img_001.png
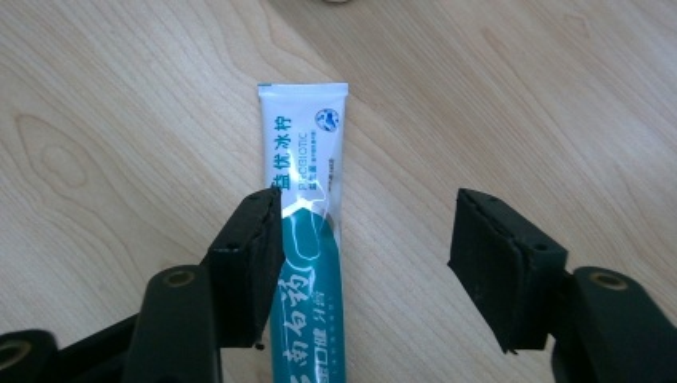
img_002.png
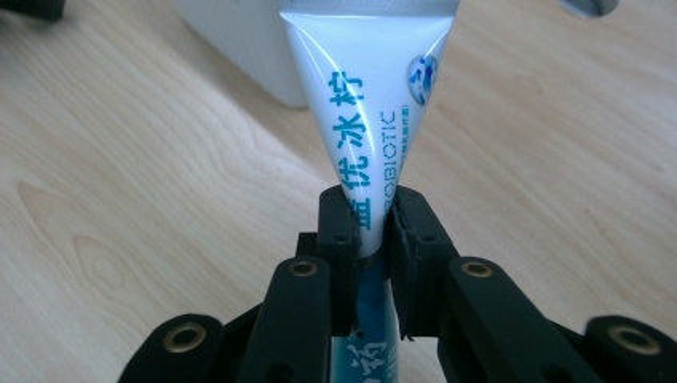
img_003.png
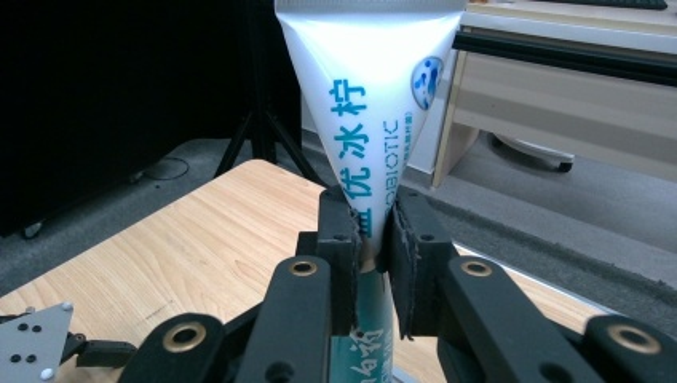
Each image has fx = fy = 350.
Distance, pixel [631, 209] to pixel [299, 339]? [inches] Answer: roughly 73.2 in
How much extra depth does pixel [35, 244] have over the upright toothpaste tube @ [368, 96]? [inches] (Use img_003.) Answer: About 46.1 in.
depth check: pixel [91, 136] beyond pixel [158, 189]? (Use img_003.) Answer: No
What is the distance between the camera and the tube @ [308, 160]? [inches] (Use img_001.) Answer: Estimated at 6.4 in.
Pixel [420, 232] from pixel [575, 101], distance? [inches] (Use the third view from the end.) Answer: Close to 5.3 in.
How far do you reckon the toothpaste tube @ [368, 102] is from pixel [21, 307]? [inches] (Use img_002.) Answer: Roughly 9.8 in in a straight line.
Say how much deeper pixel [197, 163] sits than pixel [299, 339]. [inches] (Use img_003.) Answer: Approximately 64.3 in.
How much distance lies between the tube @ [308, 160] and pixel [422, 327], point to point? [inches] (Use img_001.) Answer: 4.0 in or so.
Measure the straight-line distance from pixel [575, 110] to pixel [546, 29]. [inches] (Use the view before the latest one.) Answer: About 2.7 in apart.
